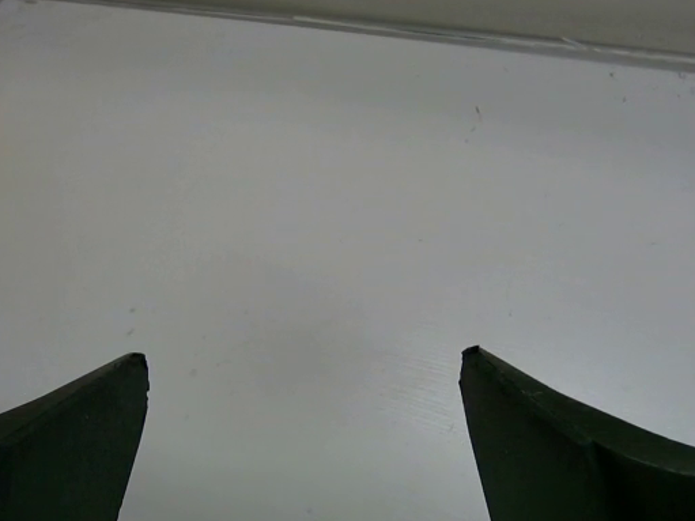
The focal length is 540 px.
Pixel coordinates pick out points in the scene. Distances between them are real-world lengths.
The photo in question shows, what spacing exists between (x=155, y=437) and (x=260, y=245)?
9.10 inches

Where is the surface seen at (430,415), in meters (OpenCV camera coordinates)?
(0.077, 0.144, 0.494)

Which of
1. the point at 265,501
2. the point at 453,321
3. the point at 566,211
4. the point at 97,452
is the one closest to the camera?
the point at 97,452

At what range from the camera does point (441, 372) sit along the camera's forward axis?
515mm

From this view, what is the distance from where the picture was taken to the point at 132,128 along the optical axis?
28.34 inches

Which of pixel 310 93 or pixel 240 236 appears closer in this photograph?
pixel 240 236

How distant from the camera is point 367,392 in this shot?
1.669 feet

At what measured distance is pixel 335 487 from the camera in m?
0.47

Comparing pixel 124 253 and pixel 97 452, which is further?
pixel 124 253

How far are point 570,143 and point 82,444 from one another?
653mm

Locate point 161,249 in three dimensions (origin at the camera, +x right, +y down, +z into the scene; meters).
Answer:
(-0.215, -0.012, 0.613)

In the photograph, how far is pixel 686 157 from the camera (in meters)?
0.63

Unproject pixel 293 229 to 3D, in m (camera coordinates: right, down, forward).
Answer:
(-0.062, -0.035, 0.613)

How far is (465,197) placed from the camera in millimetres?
619

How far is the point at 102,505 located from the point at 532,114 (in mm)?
672

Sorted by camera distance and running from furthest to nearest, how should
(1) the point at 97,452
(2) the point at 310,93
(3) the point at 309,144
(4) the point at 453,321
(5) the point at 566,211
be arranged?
(2) the point at 310,93 > (3) the point at 309,144 > (5) the point at 566,211 > (4) the point at 453,321 > (1) the point at 97,452

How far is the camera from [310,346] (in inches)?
21.17

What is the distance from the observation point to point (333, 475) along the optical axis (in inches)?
18.56

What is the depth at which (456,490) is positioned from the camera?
459mm

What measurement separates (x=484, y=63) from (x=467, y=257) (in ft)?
1.00

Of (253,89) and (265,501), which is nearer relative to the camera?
(265,501)

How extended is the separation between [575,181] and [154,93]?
1.847 ft

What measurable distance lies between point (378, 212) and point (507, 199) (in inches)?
5.70
